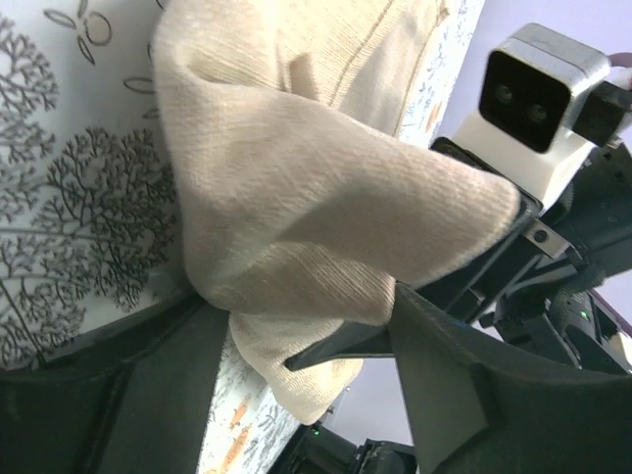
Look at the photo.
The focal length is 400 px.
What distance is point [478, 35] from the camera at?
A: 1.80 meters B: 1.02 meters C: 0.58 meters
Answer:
C
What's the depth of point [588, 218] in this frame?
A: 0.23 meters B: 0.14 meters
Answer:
A
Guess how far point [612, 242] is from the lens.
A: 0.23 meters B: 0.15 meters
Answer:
A
